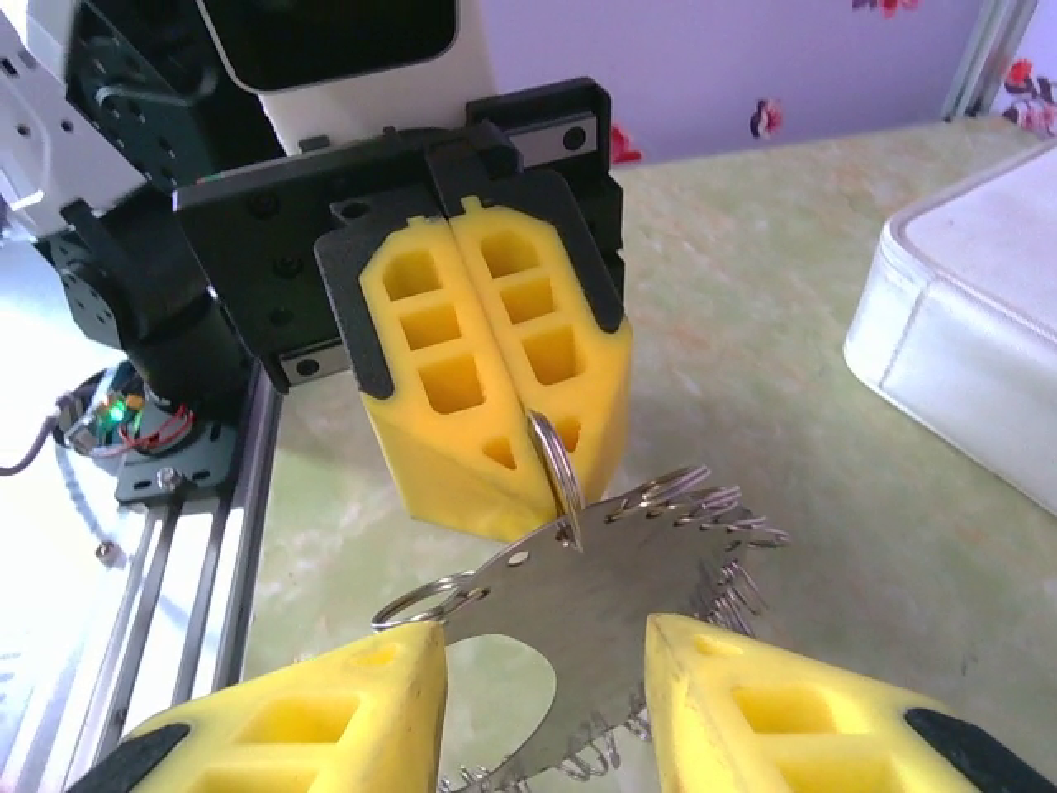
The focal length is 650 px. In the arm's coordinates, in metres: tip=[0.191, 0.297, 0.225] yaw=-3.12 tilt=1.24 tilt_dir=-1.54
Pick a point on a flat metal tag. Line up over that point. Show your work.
Flat metal tag: at (578, 603)
Going straight down, the gripper lands: below the picture
Gap right in the picture ≈ 0.005 m
Gap up in the picture ≈ 0.017 m
Picture right, in the arm's axes = (cos(yaw), sin(yaw)) = (cos(-3.12), sin(-3.12)) = (-1.000, -0.022)
Picture up, in the arm's axes = (-sin(yaw), cos(yaw)) = (0.022, -1.000)
Move = gap right × picture right + gap up × picture up = 0.005 × (-1.000, -0.022) + 0.017 × (0.022, -1.000) = (-0.005, -0.017) m
Target = tip + move = (0.191, 0.297) + (-0.005, -0.017) = (0.186, 0.280) m
Length of the move = √((-0.005)² + (-0.017)²) = 0.018 m
Lined up before the move (within 0.02 m)? 0.018 < 0.02, so yes
